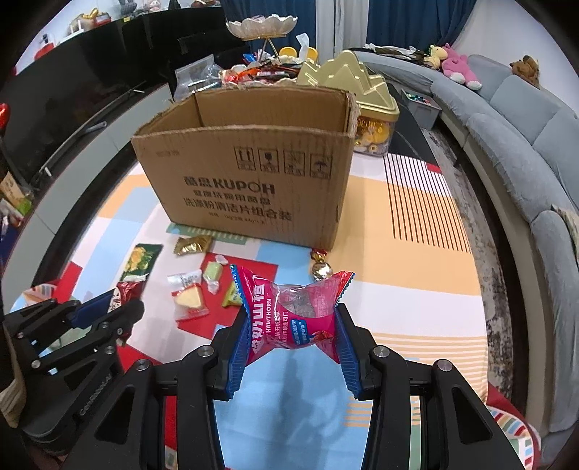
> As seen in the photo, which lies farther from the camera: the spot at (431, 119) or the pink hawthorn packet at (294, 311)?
spot at (431, 119)
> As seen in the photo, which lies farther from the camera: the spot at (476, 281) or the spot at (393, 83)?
spot at (393, 83)
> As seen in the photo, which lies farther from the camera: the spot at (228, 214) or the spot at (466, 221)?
spot at (466, 221)
